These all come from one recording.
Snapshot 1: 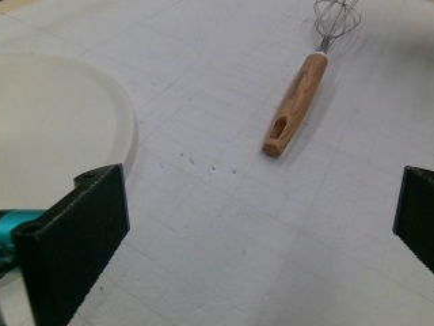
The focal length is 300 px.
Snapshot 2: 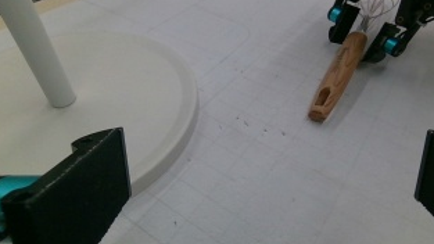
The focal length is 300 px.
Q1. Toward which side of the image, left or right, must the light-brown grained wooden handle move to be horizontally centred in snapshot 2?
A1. left

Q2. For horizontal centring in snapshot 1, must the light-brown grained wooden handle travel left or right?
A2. left

